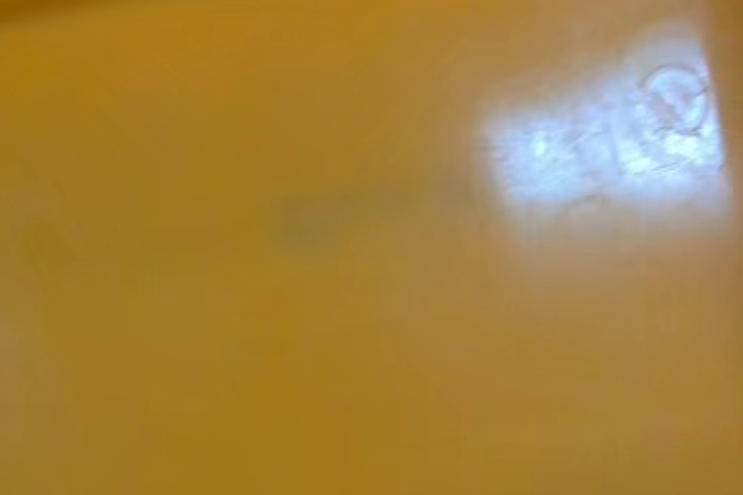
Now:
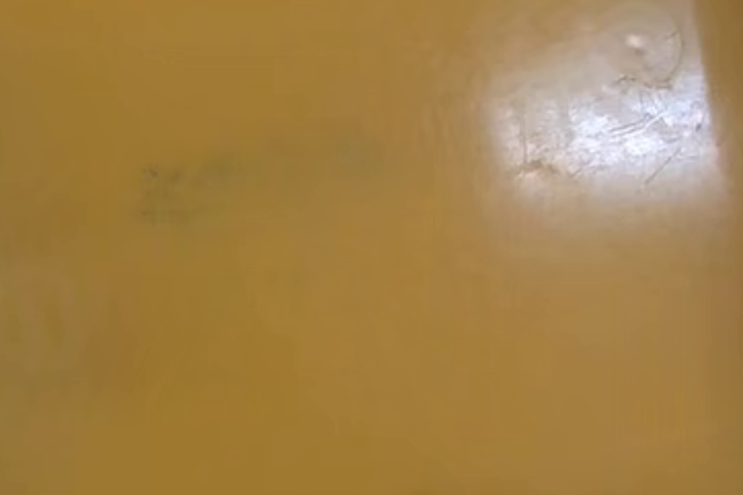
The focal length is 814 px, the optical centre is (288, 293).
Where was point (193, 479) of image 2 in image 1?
[322, 454]
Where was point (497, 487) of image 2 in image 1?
[567, 458]
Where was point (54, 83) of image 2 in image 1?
[206, 133]
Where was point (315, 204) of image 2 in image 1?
[417, 230]
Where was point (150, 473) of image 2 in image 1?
[287, 449]
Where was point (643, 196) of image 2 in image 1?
[678, 222]
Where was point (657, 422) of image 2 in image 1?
[693, 404]
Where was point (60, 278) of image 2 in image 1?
[213, 291]
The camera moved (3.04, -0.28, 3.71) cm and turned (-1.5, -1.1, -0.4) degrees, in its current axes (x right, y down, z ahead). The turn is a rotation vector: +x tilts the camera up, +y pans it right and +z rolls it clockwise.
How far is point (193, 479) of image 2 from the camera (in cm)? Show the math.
Same point in image 1: (322, 454)
Lens distortion: small
Corrected for the turn = (322, 454) rotated by (1.5, 1.1, 0.4) degrees = (336, 432)
Shift in x = 336 − 193 = 143 px
Pixels from centre = 336 − 288 = 48 px
Depth = (focal length × move right − pixels from centre × move ahead) ÷ shift = (814 × 3.04 − 48 × 3.71) ÷ 143 = (2474.56 − 178.08) ÷ 143 = 2296.48 ÷ 143 = 16.1 cm
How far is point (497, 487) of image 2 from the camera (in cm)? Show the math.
Same point in image 1: (567, 458)
Lens distortion: small
Corrected for the turn = (567, 458) rotated by (1.5, 1.1, 0.4) degrees = (582, 439)
Shift in x = 582 − 497 = 85 px
Pixels from centre = 582 − 288 = 294 px
Depth = (focal length × move right − pixels from centre × move ahead) ÷ shift = (814 × 3.04 − 294 × 3.71) ÷ 85 = (2474.56 − 1090.74) ÷ 85 = 1383.82 ÷ 85 = 16.3 cm
